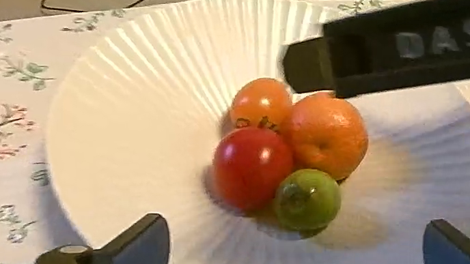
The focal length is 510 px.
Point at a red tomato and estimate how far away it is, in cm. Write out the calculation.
Pixel: (252, 167)
Endpoints: (224, 201), (274, 132)
Span in the image = √((274 - 224)² + (201 - 132)²) = 85 px
True span ≈ 3.8 cm
Distance = focal length × true span / span in the image = 510 × 3.8 / 85 = 22.8 cm
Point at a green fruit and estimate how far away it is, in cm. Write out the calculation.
Pixel: (307, 200)
Endpoints: (295, 232), (318, 170)
Span in the image = √((318 - 295)² + (232 - 170)²) = 66 px
True span ≈ 2.9 cm
Distance = focal length × true span / span in the image = 510 × 2.9 / 66 = 22.4 cm
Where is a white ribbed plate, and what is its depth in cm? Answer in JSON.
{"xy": [148, 119], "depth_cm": 24.9}
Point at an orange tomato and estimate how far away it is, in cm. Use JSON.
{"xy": [259, 102], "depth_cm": 25.2}
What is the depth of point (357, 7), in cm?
39.0
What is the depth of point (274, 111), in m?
0.25
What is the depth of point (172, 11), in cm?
28.2
